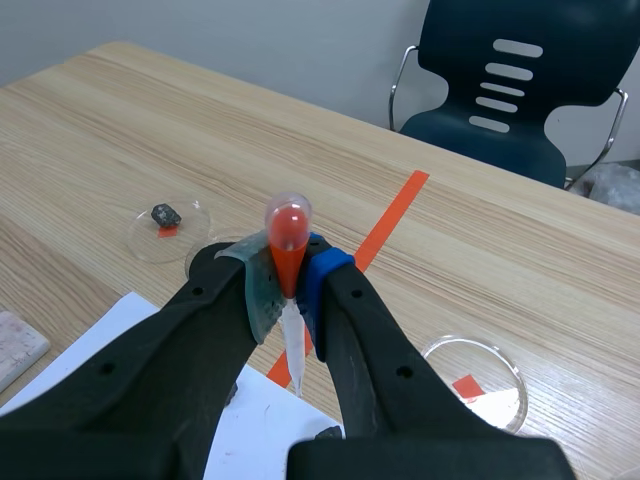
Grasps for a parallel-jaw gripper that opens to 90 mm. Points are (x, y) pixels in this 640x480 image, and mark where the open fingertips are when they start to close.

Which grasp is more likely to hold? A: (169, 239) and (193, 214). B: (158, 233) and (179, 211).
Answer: B

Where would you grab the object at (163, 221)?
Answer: [[155, 234], [178, 209]]

